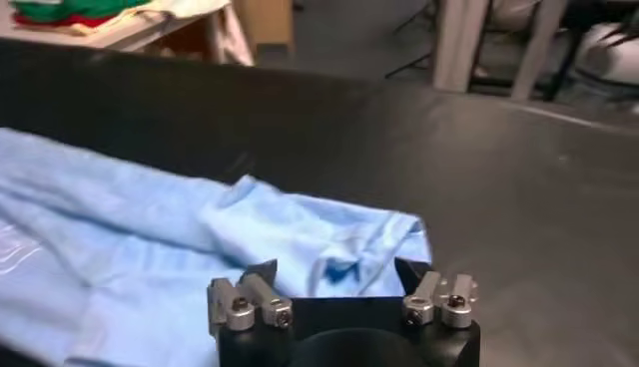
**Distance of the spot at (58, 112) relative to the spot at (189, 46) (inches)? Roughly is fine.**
It comes to 31 inches.

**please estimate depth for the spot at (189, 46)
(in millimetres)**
1205 millimetres or so.

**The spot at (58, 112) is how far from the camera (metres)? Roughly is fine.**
The depth is 0.53 metres.

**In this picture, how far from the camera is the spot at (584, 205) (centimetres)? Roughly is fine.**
It's roughly 34 centimetres from the lens.

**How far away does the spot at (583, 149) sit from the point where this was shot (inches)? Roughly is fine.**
16 inches, roughly.

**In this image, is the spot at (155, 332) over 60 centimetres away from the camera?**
no

